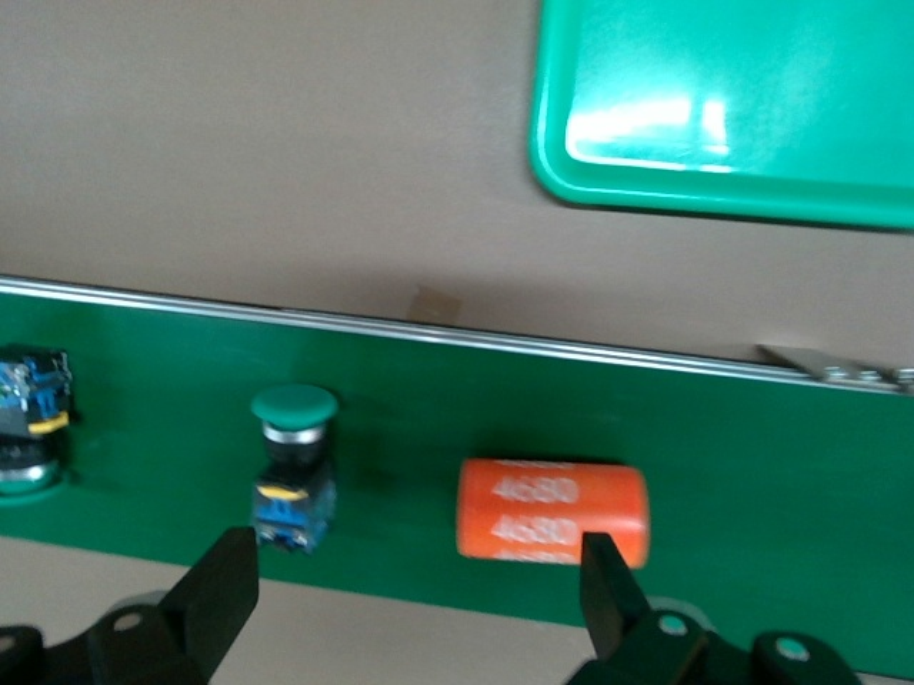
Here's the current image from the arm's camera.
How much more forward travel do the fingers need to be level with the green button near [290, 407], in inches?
4.0
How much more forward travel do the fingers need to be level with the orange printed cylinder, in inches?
3.0
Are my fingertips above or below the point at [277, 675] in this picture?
above
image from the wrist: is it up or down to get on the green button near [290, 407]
up
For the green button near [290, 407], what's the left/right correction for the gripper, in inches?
2.7 to the left
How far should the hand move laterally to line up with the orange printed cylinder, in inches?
1.5 to the right
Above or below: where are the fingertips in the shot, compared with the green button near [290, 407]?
below
